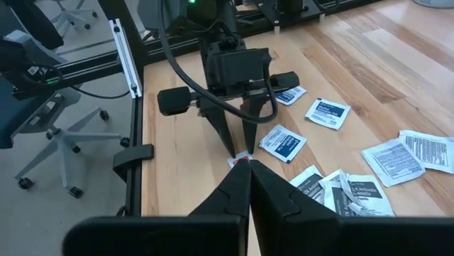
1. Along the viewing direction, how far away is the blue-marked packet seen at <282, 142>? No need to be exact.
The depth is 0.32 m.
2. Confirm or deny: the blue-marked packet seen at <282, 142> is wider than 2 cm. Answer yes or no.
Yes
